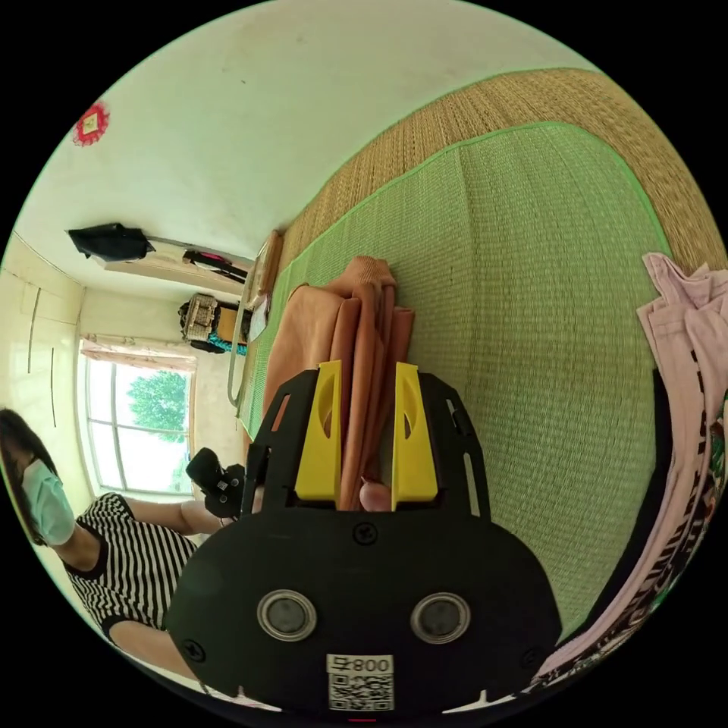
Comparing the spot at (207,419) and the spot at (336,536), the more distant object is the spot at (207,419).
Comparing the spot at (408,301) and the spot at (259,301), the more distant object is the spot at (259,301).
Comparing the spot at (495,314) and the spot at (517,484), the more distant object is the spot at (495,314).
The Euclidean distance from the spot at (467,391) to the spot at (336,536) measures 173 mm.
